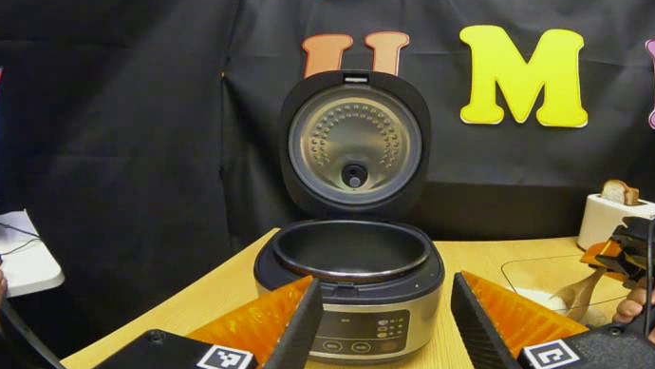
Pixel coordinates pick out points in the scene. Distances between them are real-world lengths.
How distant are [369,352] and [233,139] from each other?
0.824 meters

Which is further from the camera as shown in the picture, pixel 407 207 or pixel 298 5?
pixel 298 5

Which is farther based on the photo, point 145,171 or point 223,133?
point 223,133

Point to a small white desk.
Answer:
(21, 254)

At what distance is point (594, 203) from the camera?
506mm

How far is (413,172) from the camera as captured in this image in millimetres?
426

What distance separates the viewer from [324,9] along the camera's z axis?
2.651ft

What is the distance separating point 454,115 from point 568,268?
1.666ft

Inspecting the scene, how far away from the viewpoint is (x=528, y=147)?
0.618m

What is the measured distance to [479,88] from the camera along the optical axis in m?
0.642

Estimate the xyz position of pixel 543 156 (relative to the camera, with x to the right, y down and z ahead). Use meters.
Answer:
(0.530, -0.067, 0.603)

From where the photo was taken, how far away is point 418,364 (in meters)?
0.288

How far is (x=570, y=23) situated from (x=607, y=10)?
0.146 m

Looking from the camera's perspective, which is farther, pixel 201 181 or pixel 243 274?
pixel 201 181

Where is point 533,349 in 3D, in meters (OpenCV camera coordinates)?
(0.056, 0.059, 0.061)

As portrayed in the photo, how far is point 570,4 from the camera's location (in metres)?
0.458

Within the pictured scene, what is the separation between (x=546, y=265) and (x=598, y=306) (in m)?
0.222

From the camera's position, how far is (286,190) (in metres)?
0.913
